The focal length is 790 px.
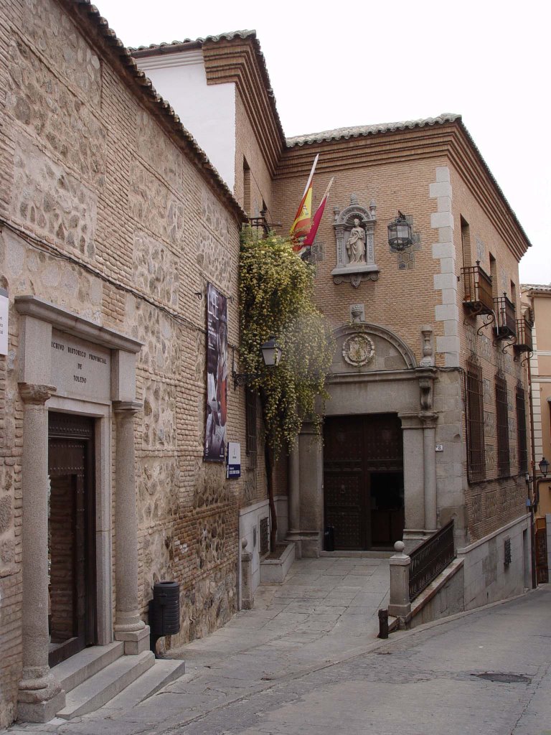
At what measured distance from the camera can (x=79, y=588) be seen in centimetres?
755

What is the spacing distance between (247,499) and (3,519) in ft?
25.6

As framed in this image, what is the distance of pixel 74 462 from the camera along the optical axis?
7504 millimetres

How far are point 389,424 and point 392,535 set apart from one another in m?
2.35

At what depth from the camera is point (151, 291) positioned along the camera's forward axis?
9.09m

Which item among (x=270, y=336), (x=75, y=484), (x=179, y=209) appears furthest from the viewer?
(x=270, y=336)

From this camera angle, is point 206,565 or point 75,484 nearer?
point 75,484

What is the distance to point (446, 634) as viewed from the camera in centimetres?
1159

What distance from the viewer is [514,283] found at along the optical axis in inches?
925

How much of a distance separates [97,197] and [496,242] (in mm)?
15547

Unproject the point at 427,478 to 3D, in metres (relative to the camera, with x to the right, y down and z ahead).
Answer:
(3.07, 2.25, 15.93)

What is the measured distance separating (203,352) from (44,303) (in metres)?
4.69

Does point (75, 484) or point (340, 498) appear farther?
point (340, 498)

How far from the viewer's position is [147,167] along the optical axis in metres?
9.12

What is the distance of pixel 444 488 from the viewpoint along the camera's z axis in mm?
15898

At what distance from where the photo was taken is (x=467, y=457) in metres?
16.4

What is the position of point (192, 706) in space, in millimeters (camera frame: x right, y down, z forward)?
(-737, 3017, 6996)

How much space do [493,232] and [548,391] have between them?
37.1 ft

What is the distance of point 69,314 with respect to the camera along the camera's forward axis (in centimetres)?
680

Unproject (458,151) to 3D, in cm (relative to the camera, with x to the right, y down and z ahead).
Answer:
(399, -471, 1717)

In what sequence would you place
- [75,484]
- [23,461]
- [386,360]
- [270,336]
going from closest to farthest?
[23,461], [75,484], [270,336], [386,360]

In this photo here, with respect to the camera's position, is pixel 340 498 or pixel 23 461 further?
pixel 340 498

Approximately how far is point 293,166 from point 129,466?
36.7 feet
